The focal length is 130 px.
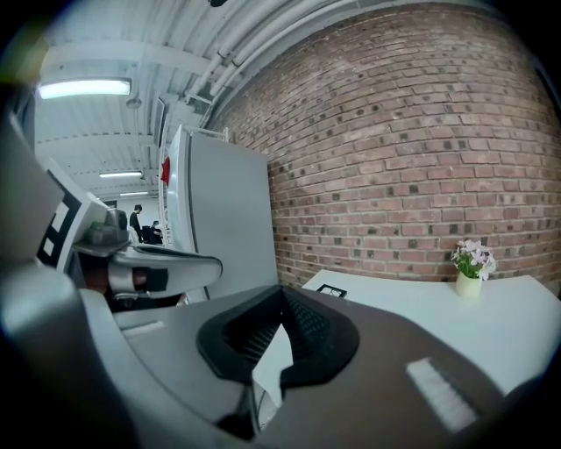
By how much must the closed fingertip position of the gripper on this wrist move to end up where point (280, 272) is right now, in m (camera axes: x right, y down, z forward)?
(-0.015, 0.326, 0.852)

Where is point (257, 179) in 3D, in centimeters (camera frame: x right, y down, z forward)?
(-15.8, -25.4, 76.0)

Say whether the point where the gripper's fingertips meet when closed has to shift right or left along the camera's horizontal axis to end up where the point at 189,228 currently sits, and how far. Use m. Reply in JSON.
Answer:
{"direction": "left", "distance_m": 0.372}

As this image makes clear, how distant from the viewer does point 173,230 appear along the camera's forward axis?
590 millimetres

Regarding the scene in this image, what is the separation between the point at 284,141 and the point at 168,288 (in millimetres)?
917

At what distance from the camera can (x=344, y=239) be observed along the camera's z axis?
637mm

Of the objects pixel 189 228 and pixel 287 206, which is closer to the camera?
pixel 189 228

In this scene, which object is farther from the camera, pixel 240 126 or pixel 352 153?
pixel 240 126

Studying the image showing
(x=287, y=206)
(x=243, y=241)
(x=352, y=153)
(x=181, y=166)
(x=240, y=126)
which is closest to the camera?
(x=181, y=166)

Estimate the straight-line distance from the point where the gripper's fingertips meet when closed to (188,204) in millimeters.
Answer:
535

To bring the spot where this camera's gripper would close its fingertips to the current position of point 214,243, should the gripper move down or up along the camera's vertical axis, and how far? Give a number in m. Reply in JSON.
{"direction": "down", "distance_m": 0.043}

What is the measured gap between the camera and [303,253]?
0.806 meters

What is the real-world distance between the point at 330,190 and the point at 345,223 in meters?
0.181

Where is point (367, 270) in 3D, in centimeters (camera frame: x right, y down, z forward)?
(41.4, 24.0, 57.0)

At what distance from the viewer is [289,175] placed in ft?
2.623

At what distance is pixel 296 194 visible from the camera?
78.5cm

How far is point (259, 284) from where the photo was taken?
75.2 cm

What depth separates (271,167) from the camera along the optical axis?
2.911ft

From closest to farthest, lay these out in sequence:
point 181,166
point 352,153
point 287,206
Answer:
1. point 181,166
2. point 352,153
3. point 287,206

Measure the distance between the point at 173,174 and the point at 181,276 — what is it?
61.6cm

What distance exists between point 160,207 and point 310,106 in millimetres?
1181

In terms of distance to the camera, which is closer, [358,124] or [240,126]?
[358,124]

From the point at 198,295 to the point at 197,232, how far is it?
276 millimetres

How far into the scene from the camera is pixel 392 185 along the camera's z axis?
0.465 metres

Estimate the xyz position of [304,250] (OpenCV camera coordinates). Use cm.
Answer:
(12.8, 17.6, 80.0)

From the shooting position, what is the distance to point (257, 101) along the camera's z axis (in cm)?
89.4

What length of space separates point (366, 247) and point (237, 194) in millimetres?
694
